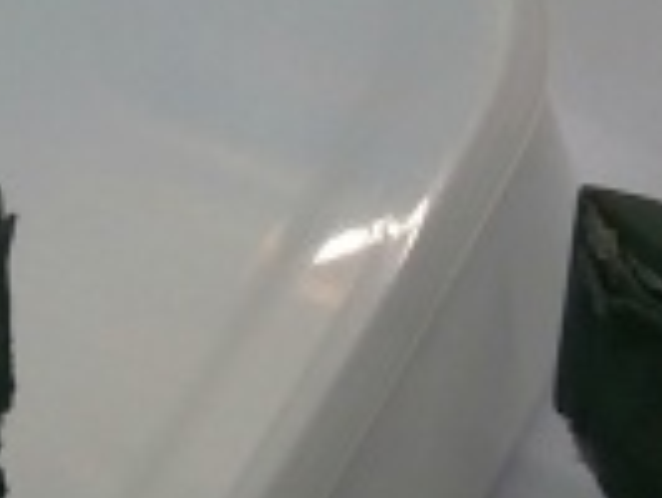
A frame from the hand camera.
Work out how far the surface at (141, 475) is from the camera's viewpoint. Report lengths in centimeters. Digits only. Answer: 10.3
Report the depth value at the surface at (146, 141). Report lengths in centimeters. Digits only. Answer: 12.2
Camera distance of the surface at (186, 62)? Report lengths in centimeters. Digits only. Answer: 12.5
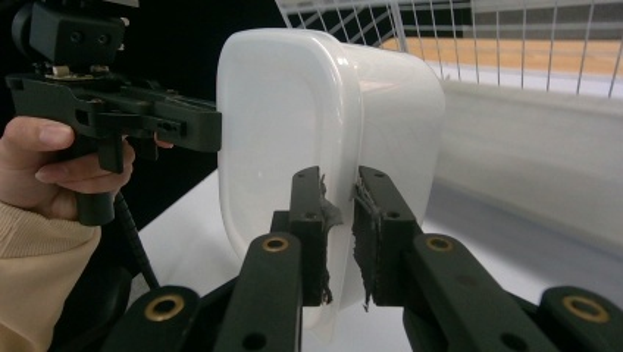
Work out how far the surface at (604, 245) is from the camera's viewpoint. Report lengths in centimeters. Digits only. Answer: 22.9
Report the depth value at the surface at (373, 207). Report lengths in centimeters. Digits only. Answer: 8.3
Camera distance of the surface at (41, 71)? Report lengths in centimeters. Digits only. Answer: 19.4
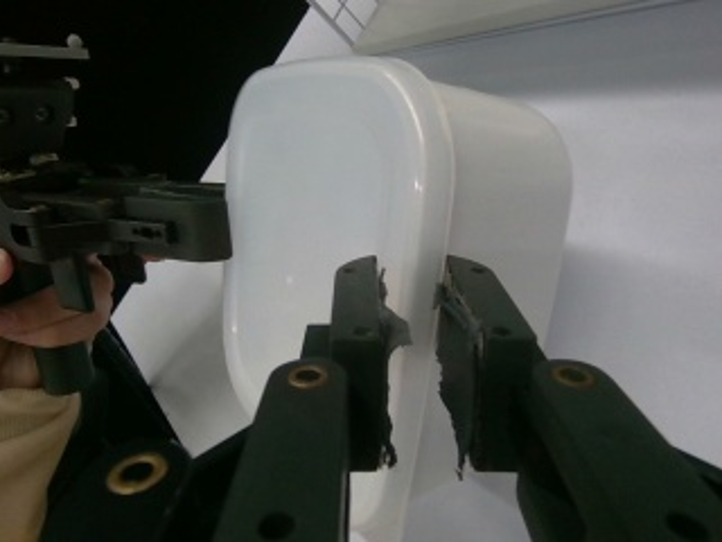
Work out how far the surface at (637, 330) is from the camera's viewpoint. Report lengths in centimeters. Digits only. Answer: 15.5
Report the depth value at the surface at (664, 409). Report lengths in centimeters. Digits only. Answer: 14.0
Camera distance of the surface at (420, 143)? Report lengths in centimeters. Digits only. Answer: 9.5
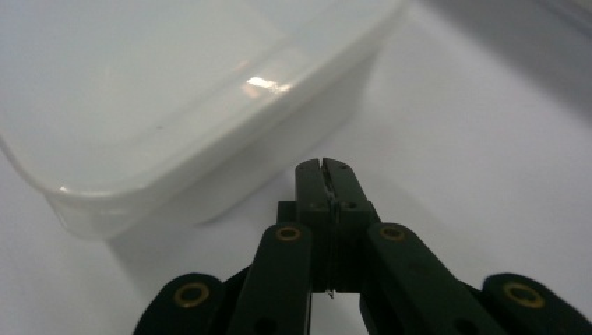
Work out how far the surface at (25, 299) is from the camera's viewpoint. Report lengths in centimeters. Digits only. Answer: 12.7
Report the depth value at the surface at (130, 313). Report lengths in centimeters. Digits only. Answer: 12.5
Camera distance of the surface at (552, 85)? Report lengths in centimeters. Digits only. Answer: 15.1
